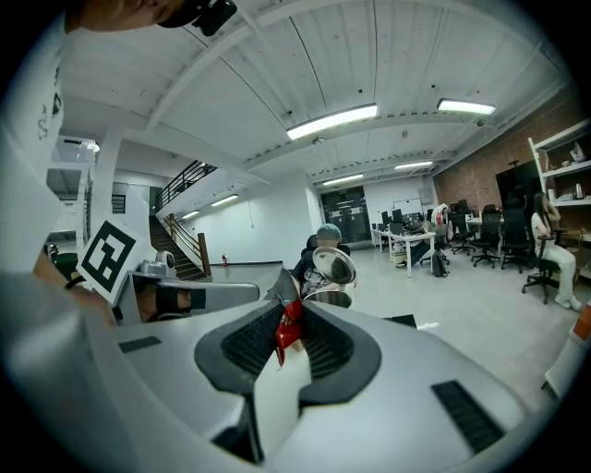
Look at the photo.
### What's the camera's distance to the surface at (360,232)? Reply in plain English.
Roughly 4.80 m.

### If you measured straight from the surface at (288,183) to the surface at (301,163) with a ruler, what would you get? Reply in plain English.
Around 0.67 m, point to point.

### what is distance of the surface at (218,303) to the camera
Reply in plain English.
0.12 m or so.

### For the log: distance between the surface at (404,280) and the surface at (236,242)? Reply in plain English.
I get 4.77 m.

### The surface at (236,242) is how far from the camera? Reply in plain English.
Roughly 4.63 m.

